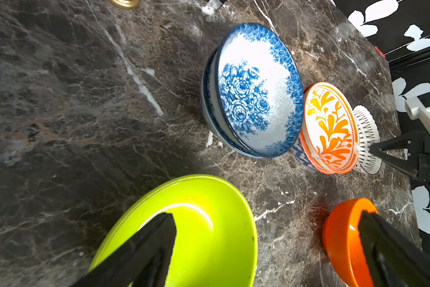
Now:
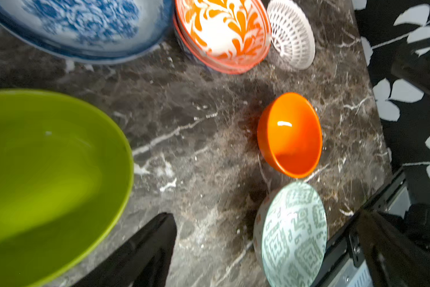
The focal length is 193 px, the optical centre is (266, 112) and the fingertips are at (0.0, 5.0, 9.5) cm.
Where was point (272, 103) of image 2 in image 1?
[349, 206]
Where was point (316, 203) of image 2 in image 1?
out of view
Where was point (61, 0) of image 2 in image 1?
[229, 95]
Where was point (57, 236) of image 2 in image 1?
out of view
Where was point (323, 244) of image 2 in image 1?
out of view
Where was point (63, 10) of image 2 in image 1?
[228, 104]
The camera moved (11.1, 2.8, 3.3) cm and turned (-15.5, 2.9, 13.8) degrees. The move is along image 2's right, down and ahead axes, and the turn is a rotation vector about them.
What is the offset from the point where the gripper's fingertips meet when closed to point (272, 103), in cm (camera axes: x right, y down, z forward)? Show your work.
Match in image 1: (349, 206)
Lens distortion: small
Corrected for the turn = (349, 206) rotated by (15.5, -2.9, -13.8) degrees = (344, 128)
Parallax in x = 344 − 272 = 72 px
Pixels from centre = 344 − 266 = 78 px
Depth = (focal length × move right − pixels from centre × move ahead) ÷ parallax = (193 × 11.1 − 78 × 3.3) ÷ 72 = (2142.3 − 257.4) ÷ 72 = 1884.9 ÷ 72 = 26.2 cm
Right of the camera ≈ 0.7 cm
Down from the camera ≈ -1.1 cm
From the fingertips = (right, down, depth) − fingertips = (0.7, -1.1, 26.2) − (0.0, 5.0, 9.5) = (0.7, -6.1, 16.7) cm
Would the fingertips close on that exact spot? no
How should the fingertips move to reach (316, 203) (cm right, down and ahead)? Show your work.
Match in image 1: out of view, so can't triangulate
Depth ≈ 28.2 cm
Right of the camera ≈ 7.3 cm
Down from the camera ≈ 12.6 cm
From the fingertips = (right, down, depth) − fingertips = (7.3, 12.6, 28.2) − (0.0, 5.0, 9.5) = (7.3, 7.6, 18.7) cm
Would the fingertips close on that exact spot? no
